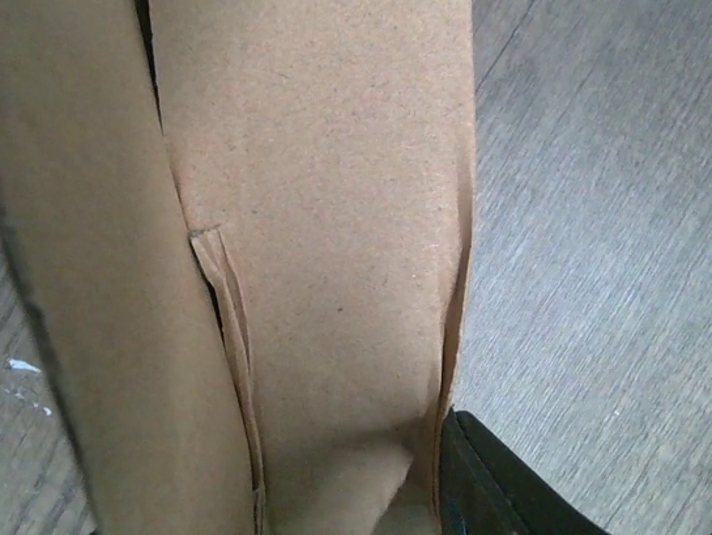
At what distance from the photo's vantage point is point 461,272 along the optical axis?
8.7 cm

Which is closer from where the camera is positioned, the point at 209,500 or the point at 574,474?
the point at 209,500

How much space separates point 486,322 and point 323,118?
0.424ft

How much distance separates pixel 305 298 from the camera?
8.4 centimetres

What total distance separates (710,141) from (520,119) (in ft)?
0.238

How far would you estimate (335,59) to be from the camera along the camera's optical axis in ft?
0.254

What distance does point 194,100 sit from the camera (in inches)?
2.98

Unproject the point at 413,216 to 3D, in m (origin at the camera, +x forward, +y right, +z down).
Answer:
(0.084, 0.009, -0.008)

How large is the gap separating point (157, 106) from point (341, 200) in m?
0.032

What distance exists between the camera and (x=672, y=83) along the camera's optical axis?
7.22 inches

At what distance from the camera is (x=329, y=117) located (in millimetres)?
79

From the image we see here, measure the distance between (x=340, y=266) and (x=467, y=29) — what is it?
4.2cm

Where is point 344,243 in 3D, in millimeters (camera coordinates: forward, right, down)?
(83, -2, -4)

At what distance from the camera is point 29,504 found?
0.180m

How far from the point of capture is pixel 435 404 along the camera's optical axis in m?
0.091

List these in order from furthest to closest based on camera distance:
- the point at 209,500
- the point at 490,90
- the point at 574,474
the point at 574,474 → the point at 490,90 → the point at 209,500

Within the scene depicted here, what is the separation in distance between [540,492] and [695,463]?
186mm

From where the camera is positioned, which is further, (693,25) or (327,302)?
(693,25)

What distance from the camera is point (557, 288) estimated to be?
190mm

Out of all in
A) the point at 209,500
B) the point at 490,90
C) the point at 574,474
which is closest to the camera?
the point at 209,500

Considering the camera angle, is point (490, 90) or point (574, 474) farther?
point (574, 474)

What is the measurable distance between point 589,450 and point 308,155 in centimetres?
17.8

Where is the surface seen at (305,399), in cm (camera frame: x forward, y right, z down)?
(8.8, -0.9, 2.2)
